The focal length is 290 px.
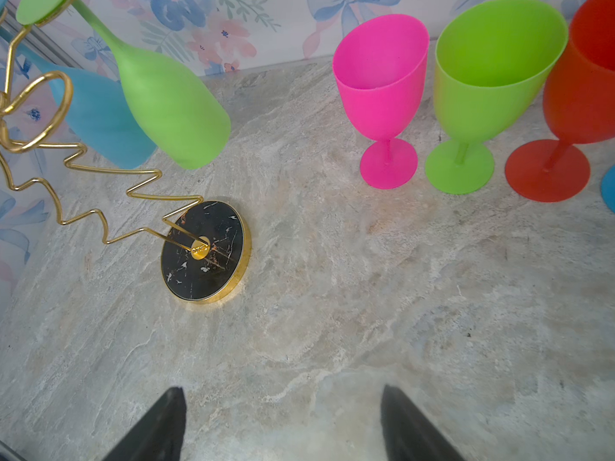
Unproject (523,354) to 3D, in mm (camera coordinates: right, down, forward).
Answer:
(210, 115, 301)

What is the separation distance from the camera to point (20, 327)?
1.705ft

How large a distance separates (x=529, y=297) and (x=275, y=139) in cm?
39.2

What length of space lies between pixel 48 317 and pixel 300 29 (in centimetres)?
67.8

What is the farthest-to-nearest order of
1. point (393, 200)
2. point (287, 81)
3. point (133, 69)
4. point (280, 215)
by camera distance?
1. point (287, 81)
2. point (280, 215)
3. point (393, 200)
4. point (133, 69)

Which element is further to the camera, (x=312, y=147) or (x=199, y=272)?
(x=312, y=147)

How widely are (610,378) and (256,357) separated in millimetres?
350

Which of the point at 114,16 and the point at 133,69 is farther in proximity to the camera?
the point at 114,16

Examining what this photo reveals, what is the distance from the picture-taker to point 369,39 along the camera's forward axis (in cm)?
29.4

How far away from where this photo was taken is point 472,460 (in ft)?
0.93

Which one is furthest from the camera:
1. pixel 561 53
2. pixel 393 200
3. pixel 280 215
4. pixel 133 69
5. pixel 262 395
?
pixel 280 215

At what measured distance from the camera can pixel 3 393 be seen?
475 millimetres

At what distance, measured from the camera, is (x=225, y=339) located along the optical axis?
15.44 inches

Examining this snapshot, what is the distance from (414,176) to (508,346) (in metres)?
0.21

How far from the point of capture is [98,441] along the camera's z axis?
15.44 inches

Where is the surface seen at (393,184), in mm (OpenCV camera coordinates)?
(112, -57, 400)

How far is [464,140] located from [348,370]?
0.26 metres

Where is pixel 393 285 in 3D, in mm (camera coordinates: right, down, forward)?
(101, 62, 357)

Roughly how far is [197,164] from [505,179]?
35.9 centimetres

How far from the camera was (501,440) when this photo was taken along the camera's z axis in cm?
28.2

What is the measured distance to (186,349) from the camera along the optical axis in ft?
1.32

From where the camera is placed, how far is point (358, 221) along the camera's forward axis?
39.8cm

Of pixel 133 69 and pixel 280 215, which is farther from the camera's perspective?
pixel 280 215
